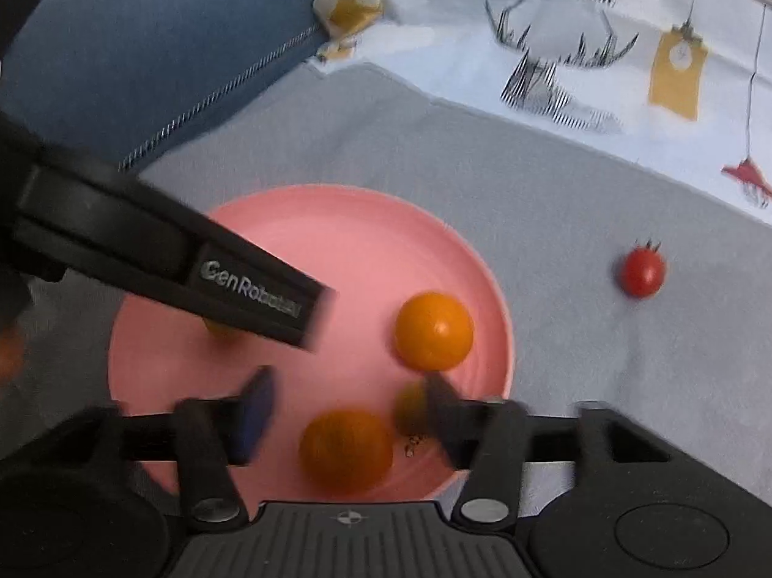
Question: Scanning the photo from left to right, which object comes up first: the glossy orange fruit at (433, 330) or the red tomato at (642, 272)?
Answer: The glossy orange fruit.

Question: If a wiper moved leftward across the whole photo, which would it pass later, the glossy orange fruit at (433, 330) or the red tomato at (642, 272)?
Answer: The glossy orange fruit.

